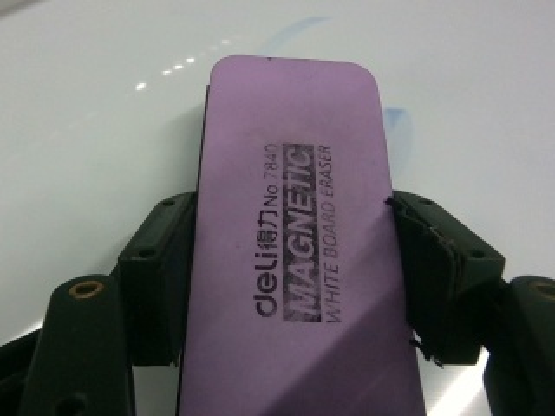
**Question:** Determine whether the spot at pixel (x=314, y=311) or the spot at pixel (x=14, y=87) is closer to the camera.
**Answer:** spot at pixel (x=314, y=311)

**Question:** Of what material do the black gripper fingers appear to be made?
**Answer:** Rigid black plastic

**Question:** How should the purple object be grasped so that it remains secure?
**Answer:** Evenly by its two long sides

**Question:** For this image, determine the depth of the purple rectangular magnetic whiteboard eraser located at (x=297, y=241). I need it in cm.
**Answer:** 8.4

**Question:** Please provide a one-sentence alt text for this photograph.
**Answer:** A black gripper holds a purple magnetic whiteboard eraser over a glossy white surface with faint blue marks.

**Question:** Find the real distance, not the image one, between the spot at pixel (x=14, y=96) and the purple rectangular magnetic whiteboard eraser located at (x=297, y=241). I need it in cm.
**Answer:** 12.4

